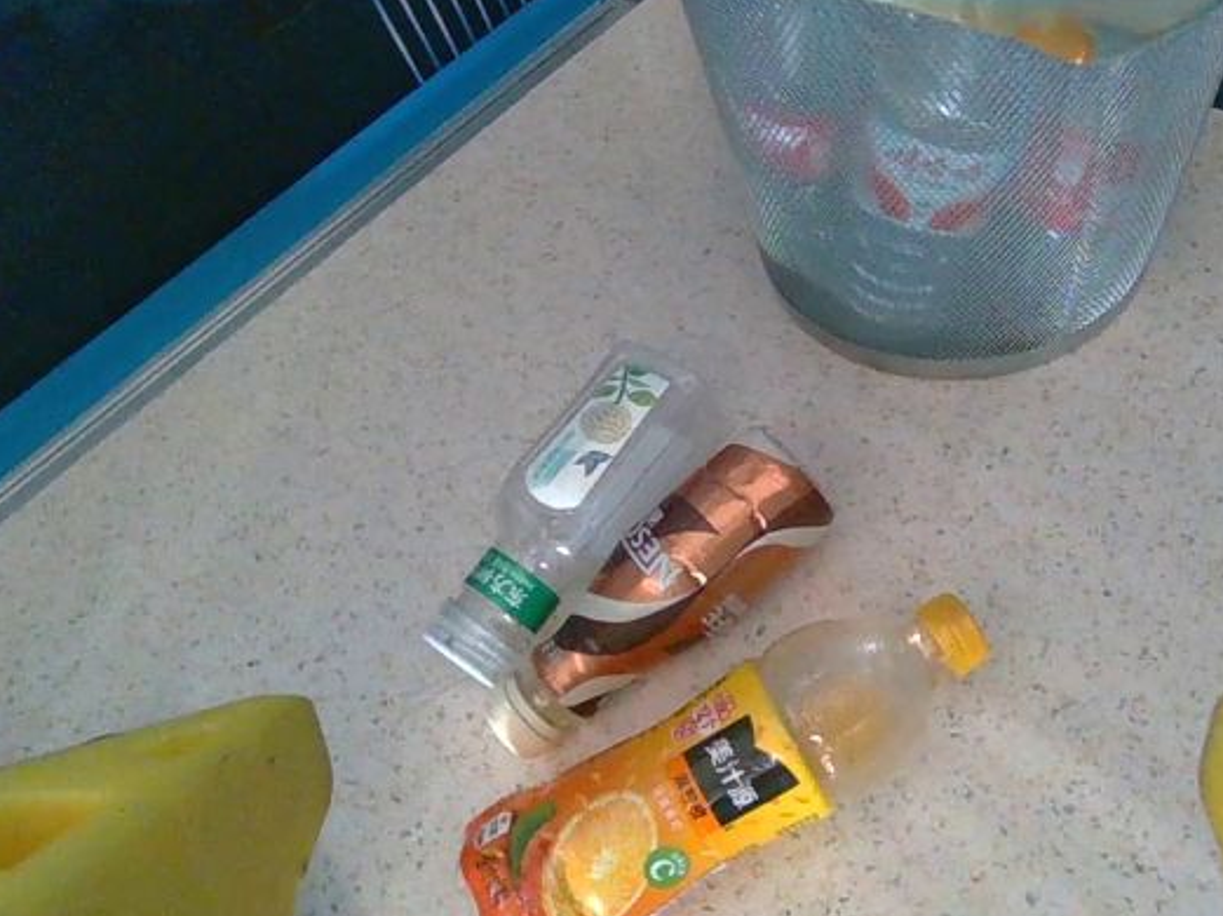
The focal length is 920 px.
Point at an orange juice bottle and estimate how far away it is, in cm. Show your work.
Position in the image: (803, 729)
Edges: (685, 705), (764, 841)
Apparent span = √((764 - 685)² + (841 - 705)²) = 157 px
Real span ≈ 5.4 cm
Distance = focal length × real span / apparent span = 920 × 5.4 / 157 = 31.6 cm
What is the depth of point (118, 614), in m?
0.468
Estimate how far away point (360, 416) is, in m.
0.514
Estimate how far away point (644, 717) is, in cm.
39.1
